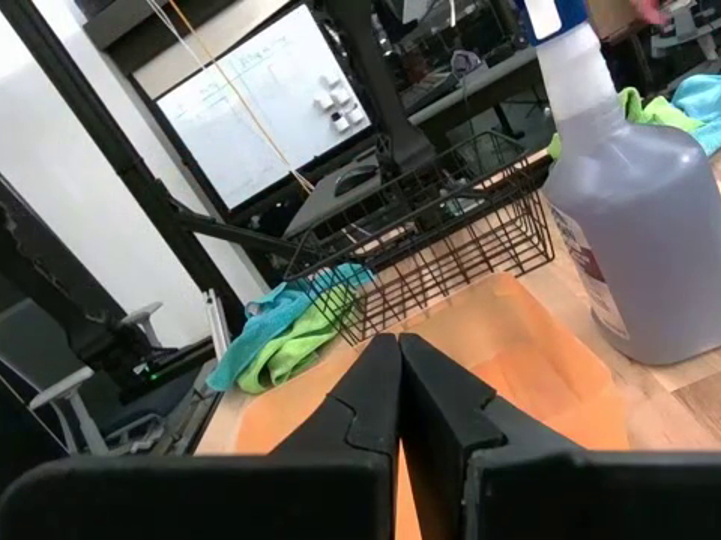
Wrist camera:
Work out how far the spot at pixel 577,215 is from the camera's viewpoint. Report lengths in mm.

About 287 mm

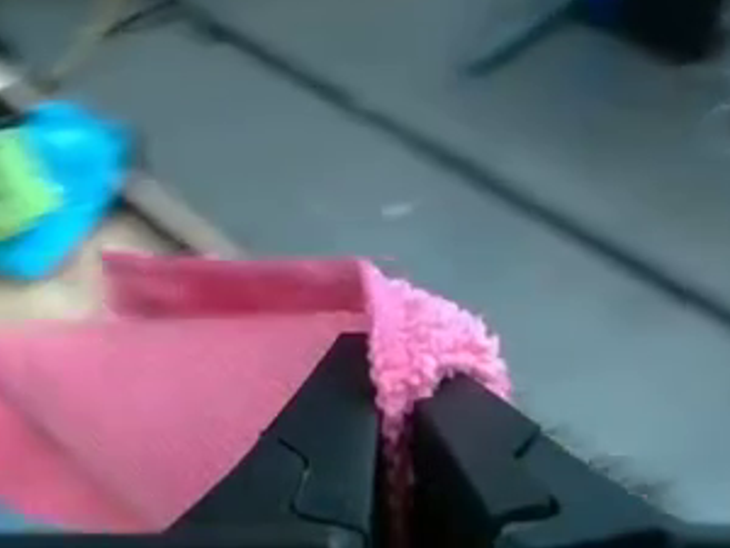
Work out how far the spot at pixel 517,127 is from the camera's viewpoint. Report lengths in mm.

About 2498 mm

